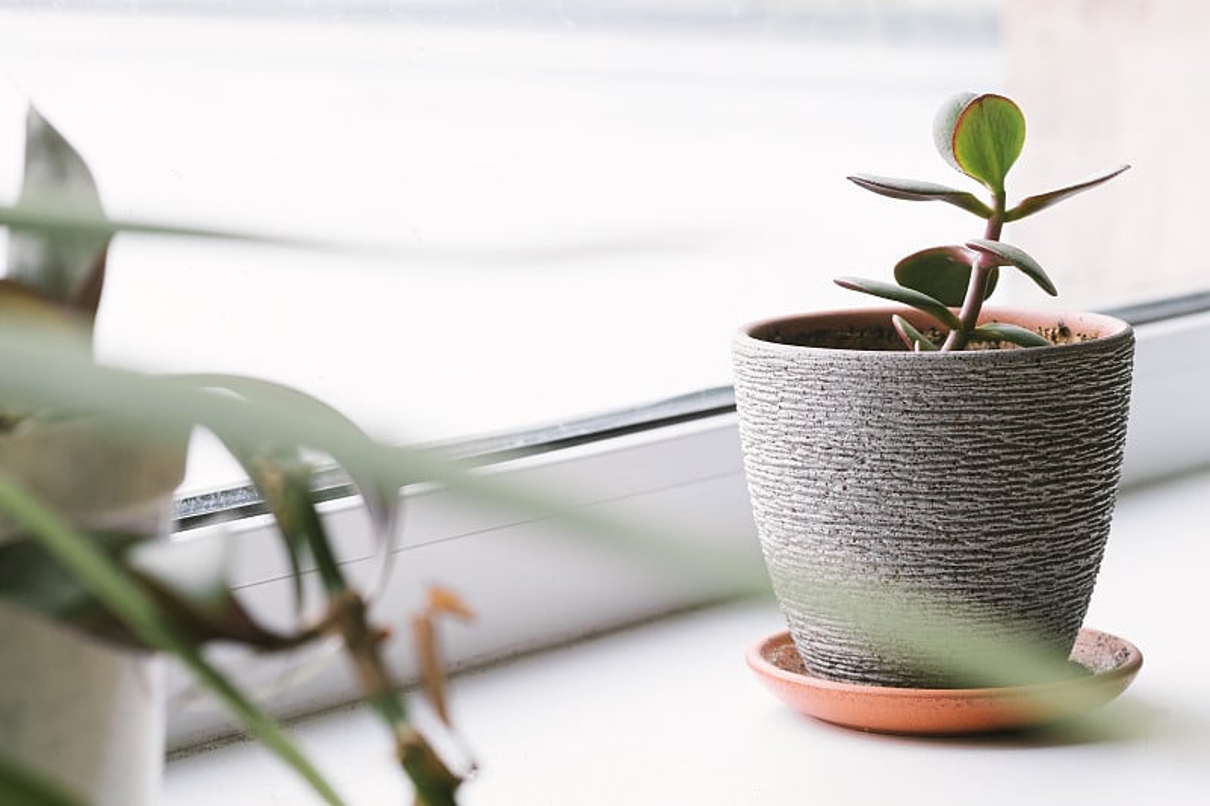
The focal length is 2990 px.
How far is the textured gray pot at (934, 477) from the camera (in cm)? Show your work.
Opposite edges: (738, 432), (1128, 432)
Actual size: about 10.9 cm
Size in the image = 1128 - 738 = 390 px
Depth = focal length * actual size / size in the image = 2990 * 10.9 / 390 = 83.6 cm
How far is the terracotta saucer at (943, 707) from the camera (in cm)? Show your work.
Opposite edges: (749, 667), (1142, 665)
Actual size: about 11.5 cm
Size in the image = sqrt((1142 - 749)^2 + (667 - 665)^2) = 393 px
Depth = focal length * actual size / size in the image = 2990 * 11.5 / 393 = 87.5 cm
